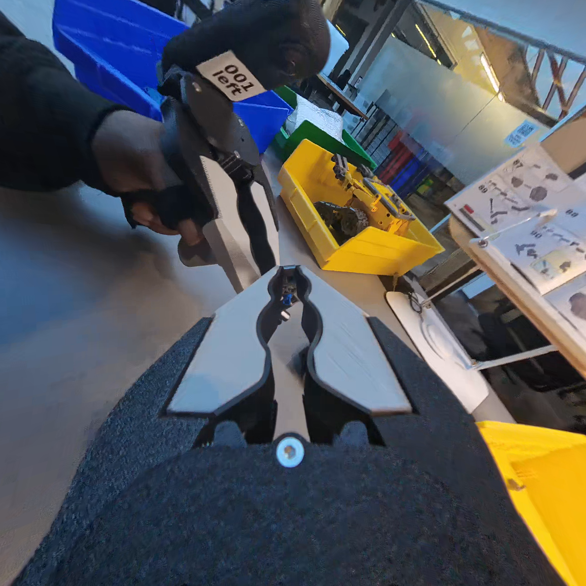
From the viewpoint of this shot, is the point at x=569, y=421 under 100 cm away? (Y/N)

N

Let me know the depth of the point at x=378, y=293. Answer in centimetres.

About 45.4 cm

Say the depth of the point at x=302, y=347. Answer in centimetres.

About 27.1 cm

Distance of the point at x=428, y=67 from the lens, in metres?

About 4.107 m

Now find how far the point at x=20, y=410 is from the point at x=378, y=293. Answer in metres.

About 0.447 m

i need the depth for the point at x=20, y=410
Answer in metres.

About 0.131 m

